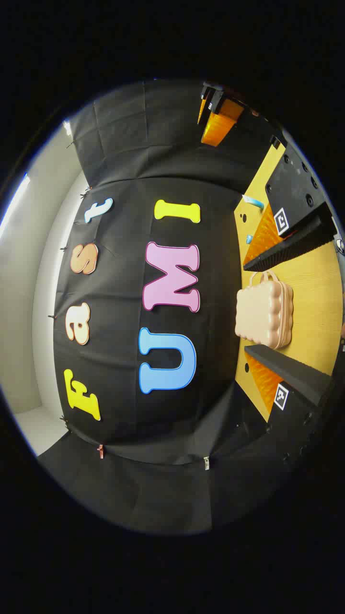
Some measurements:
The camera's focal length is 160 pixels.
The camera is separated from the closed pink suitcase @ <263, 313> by 40.8cm.
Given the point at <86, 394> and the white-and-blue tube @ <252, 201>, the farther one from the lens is the point at <86, 394>.
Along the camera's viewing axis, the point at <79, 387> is 67.7cm out.
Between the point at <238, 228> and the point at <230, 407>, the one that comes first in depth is the point at <230, 407>.
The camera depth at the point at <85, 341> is 71.6cm.
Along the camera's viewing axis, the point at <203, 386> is 73.8cm out.
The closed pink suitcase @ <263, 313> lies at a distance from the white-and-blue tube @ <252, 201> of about 48.1cm.
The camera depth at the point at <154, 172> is 81.3cm.
